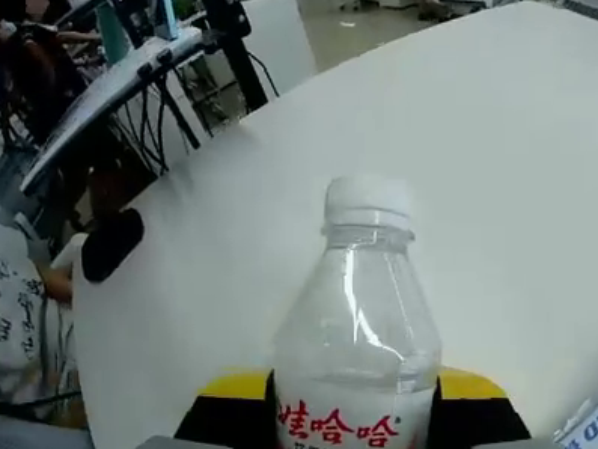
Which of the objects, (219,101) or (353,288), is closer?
(353,288)

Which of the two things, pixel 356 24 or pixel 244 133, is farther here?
pixel 356 24

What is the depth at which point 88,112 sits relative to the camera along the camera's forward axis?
27.1cm

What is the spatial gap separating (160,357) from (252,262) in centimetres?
11.0

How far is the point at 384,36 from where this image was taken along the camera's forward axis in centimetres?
252.7

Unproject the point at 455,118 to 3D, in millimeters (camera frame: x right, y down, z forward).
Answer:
(156, -111, 283)

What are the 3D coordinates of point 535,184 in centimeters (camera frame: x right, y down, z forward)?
(18.7, -3.4, 20.2)

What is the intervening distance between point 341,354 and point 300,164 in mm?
249

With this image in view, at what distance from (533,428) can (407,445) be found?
0.10 metres

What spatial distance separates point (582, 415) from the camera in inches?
3.38

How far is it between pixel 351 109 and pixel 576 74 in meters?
0.33

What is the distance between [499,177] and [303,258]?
0.561 ft

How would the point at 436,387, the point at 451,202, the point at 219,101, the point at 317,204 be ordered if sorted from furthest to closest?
1. the point at 219,101
2. the point at 317,204
3. the point at 451,202
4. the point at 436,387

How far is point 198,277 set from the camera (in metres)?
0.26

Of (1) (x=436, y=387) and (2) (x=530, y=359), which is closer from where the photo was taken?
(1) (x=436, y=387)

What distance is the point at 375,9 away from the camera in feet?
11.04

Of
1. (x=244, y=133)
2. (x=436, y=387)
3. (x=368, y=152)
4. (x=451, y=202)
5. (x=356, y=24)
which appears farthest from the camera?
(x=356, y=24)

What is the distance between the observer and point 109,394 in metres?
0.21

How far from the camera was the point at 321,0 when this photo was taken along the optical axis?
4.11 m

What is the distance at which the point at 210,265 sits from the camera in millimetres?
265

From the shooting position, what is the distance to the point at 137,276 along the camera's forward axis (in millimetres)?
292

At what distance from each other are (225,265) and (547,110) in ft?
1.19

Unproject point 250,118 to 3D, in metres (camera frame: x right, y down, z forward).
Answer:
(-0.069, -0.145, 0.419)
